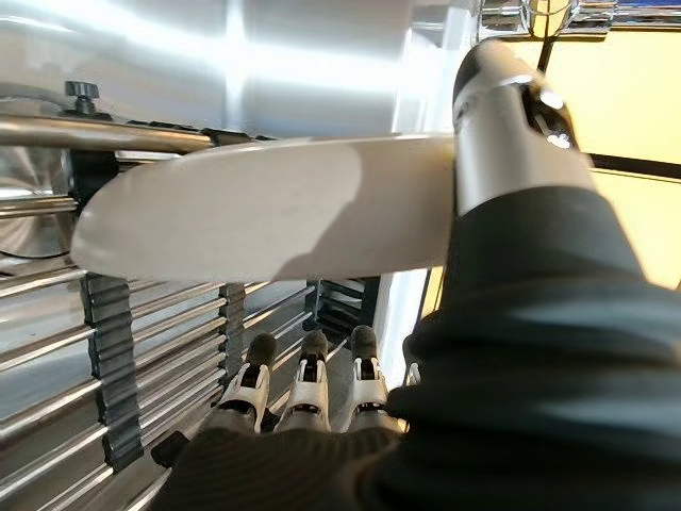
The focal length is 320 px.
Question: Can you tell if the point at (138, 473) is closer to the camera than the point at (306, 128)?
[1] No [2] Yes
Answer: [2]

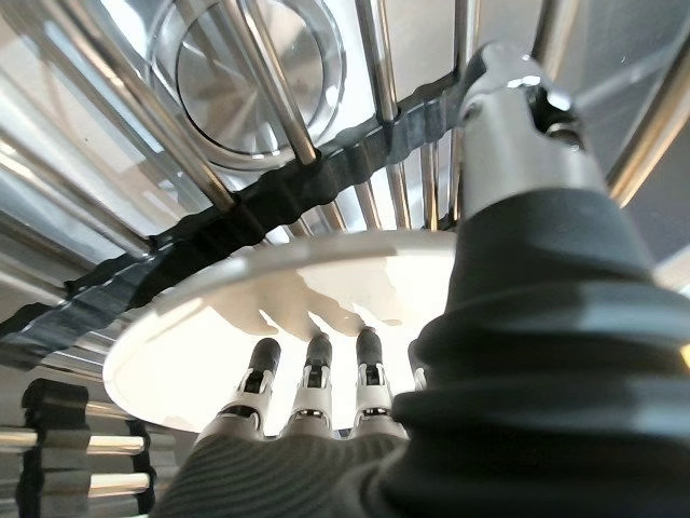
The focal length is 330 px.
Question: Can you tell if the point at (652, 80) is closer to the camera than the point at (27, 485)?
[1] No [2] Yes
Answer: [1]

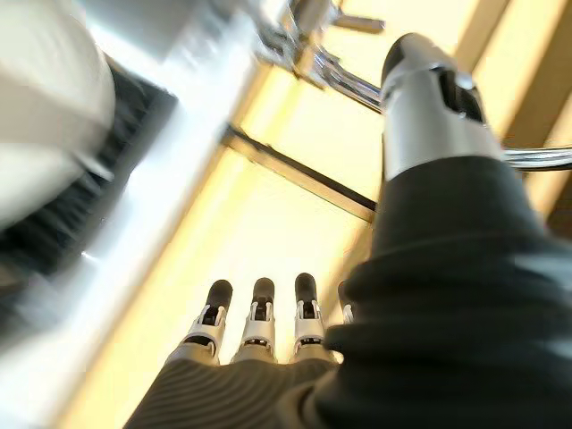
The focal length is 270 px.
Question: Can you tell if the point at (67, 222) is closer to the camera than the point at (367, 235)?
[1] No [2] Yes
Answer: [2]

